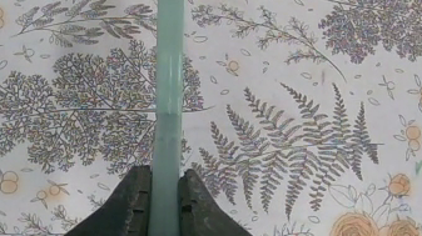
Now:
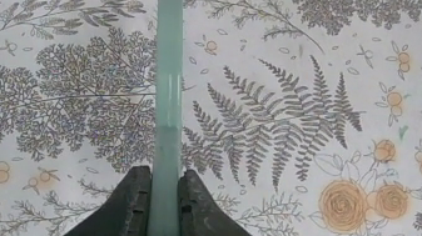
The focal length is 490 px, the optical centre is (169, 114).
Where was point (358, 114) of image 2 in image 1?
[376, 146]
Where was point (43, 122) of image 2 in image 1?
[56, 134]
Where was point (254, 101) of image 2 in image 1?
[273, 126]
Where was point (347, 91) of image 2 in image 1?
[366, 122]
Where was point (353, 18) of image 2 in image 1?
[378, 47]
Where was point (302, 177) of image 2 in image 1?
[315, 207]
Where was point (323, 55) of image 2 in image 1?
[345, 83]
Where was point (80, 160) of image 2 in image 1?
[92, 175]
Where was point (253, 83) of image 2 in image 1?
[273, 107]
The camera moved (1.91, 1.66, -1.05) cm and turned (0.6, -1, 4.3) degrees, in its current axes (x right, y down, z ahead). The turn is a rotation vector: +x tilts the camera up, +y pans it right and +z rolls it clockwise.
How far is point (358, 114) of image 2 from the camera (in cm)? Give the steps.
Same point in image 1: (376, 146)
Lens distortion: small
With the camera's turn undone = (376, 146) rotated by (-0.6, 1, -4.3) degrees = (388, 135)
Shift in x = 388 - 358 = 30 px
Pixels from centre = 388 - 169 = 219 px
Depth = (focal length × move right - pixels from centre × move ahead) / shift = (490 × 1.91 - 219 × (-1.05)) / 30 = (935.9 - (-229.95)) / 30 = 1165.85 / 30 = 38.9 cm
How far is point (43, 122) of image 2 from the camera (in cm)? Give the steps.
Same point in image 1: (56, 134)
Lens distortion: small
With the camera's turn undone = (56, 134) rotated by (-0.6, 1, -4.3) degrees = (67, 147)
Shift in y = 147 - 122 = 25 px
Pixels from centre = 147 - 114 = 33 px
Depth = (focal length × move down - pixels from centre × move ahead) / shift = (490 × 1.66 - 33 × (-1.05)) / 25 = (813.4 - (-34.65)) / 25 = 848.05 / 25 = 33.9 cm
